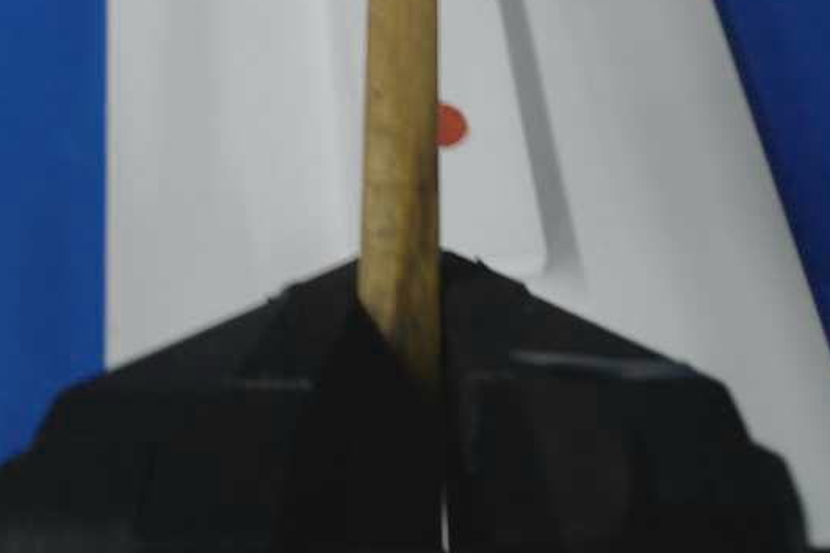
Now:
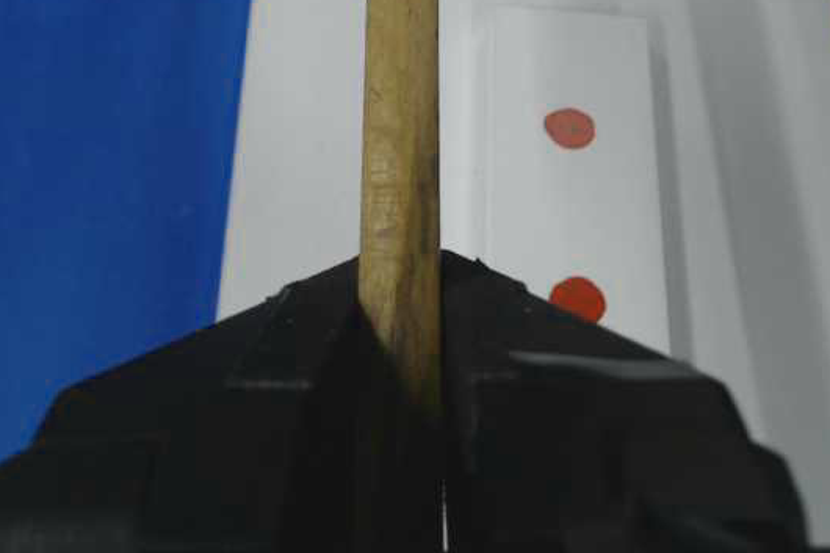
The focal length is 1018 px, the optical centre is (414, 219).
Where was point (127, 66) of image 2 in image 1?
out of view
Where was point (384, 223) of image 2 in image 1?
moved
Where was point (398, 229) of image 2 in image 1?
moved
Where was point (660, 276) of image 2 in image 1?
out of view
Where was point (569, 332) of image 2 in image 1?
on the gripper
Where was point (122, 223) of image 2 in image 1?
[10, 6]
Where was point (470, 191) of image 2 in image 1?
out of view
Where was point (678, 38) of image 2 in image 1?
out of view
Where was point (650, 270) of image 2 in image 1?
out of view
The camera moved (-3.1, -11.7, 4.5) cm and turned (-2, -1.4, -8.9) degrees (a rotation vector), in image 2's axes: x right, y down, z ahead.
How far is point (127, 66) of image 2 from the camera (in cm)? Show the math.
In image 1: out of view, so can't triangulate
Depth ≈ 36.3 cm
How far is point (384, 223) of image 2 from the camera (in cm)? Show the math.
In image 1: it moved, so can't triangulate
Depth ≈ 13.0 cm
